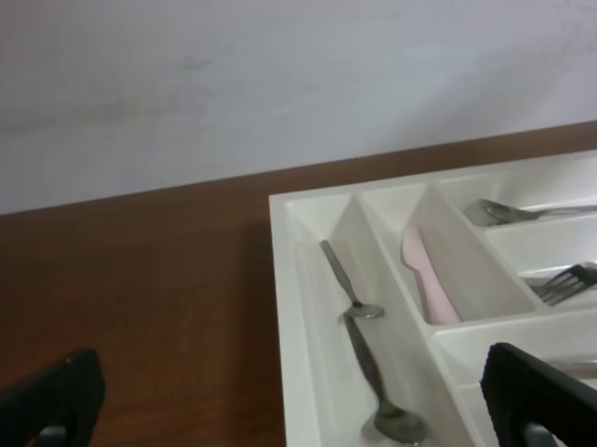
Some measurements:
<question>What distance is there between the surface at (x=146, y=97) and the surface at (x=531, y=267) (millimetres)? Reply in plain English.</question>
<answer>That's roughly 516 millimeters.</answer>
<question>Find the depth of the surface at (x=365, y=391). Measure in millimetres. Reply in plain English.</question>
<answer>Looks like 278 millimeters.</answer>
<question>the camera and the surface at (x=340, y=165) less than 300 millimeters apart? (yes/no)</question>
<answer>No</answer>
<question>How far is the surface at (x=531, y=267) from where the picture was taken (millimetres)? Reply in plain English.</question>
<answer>Approximately 357 millimeters.</answer>
